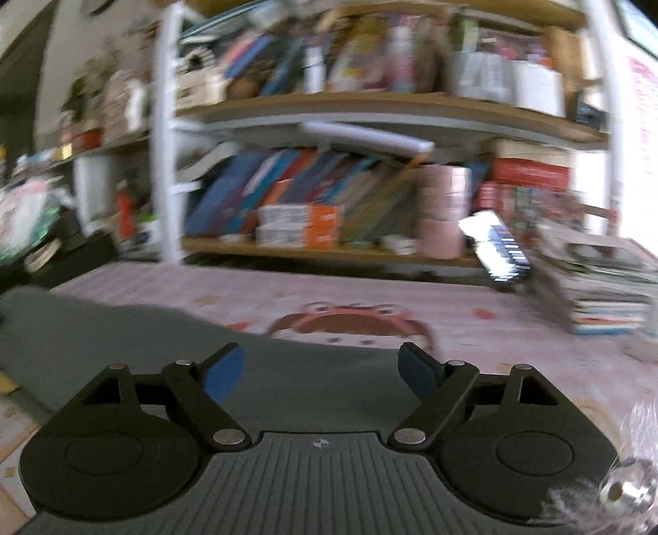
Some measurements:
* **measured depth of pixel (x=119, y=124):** 52.9 cm
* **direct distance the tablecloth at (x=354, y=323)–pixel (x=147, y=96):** 65.3 cm
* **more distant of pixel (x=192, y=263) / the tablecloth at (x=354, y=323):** pixel (x=192, y=263)
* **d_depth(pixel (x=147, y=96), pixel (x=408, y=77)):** 7.0 cm
